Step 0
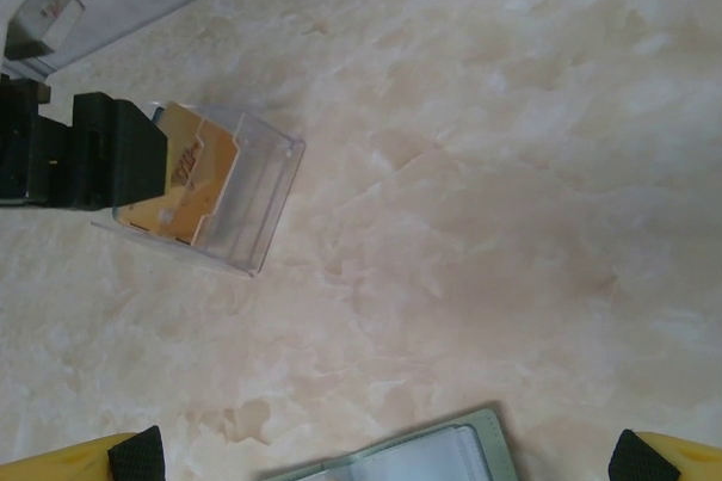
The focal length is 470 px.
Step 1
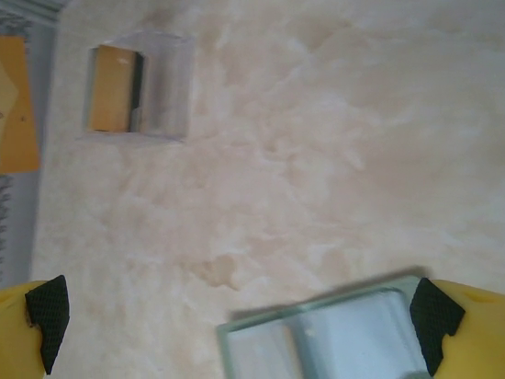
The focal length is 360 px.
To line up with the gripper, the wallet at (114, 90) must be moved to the right in this image.
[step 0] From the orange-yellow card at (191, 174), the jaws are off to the right as seen in the photo.
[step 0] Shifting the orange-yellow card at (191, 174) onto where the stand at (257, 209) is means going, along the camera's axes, 3.3 centimeters to the right, 1.7 centimeters down and 4.0 centimeters forward.
